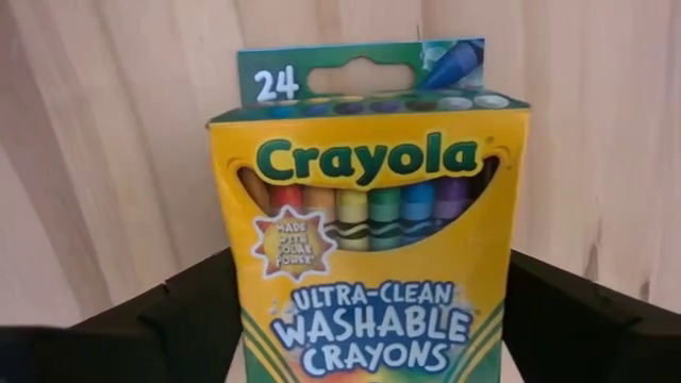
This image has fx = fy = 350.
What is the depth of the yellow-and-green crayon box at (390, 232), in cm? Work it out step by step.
Real size: about 6.5 cm
Opposite edges: (229, 234), (511, 231)
Size in the image = sqrt((511 - 229)^2 + (234 - 231)^2) = 282 px
Depth = focal length * real size / size in the image = 350 * 6.5 / 282 = 8.1 cm
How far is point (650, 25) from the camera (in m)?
0.102
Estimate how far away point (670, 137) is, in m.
0.110
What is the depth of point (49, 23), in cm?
9.5
